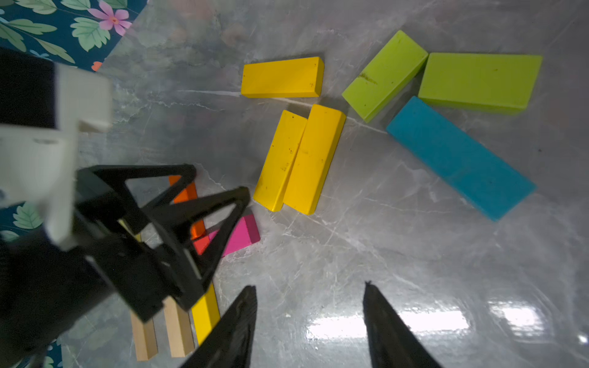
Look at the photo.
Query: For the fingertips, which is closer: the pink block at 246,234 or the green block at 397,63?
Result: the pink block
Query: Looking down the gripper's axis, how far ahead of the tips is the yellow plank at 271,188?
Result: 11.5 cm
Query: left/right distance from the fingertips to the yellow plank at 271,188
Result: 3.1 cm left
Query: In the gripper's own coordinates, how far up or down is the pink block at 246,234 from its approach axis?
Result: 5.6 cm down
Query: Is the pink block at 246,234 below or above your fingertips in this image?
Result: above
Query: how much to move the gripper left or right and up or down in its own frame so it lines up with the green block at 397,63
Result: 7.0 cm right, 9.2 cm up
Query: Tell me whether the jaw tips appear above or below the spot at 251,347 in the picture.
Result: above
